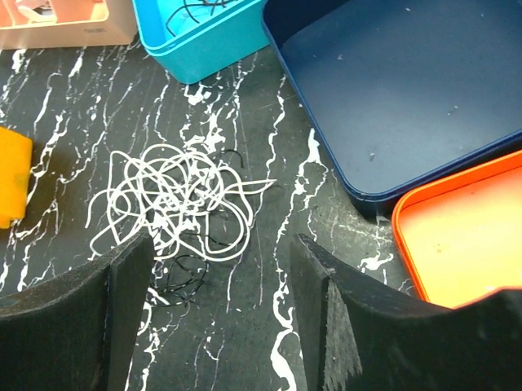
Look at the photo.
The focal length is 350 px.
### Splitting the photo down the middle, which half would be safe to throw away if the part of the dark blue tray @ (x=436, y=81) is needed, left or right?
left

### If the orange tray @ (x=487, y=224) swapped spots with whatever lies at the centre of the frame, would the orange tray @ (x=487, y=224) head right or left?
left

